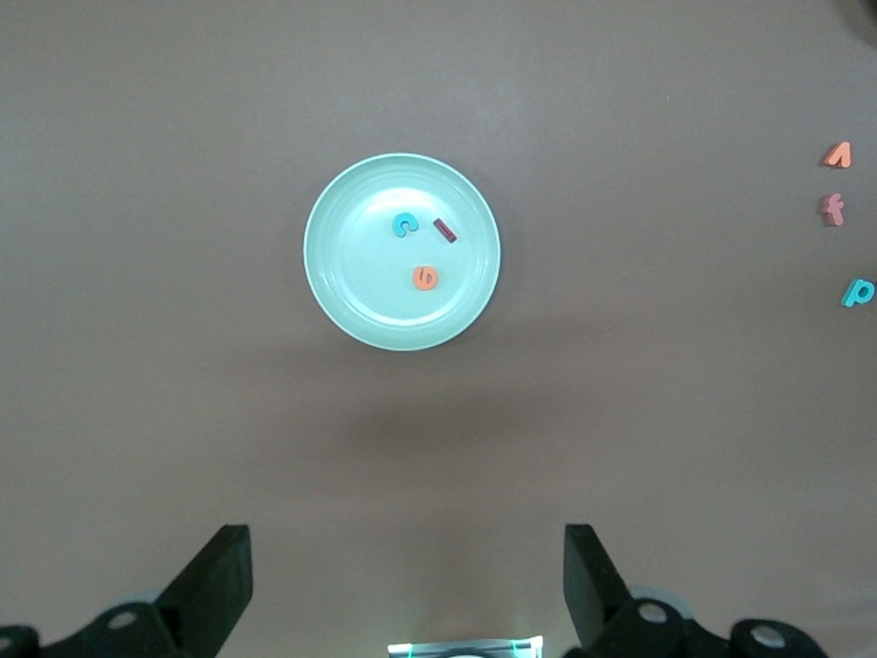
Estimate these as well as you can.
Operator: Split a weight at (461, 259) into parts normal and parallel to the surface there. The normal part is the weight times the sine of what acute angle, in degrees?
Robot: 85 degrees
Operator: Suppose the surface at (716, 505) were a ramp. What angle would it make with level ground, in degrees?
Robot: 0 degrees
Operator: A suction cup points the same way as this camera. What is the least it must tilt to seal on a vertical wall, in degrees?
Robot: 78 degrees
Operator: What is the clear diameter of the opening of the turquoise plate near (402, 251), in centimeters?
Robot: 18.5 centimetres
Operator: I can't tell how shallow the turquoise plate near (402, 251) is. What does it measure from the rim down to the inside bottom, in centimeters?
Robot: 1.6 centimetres
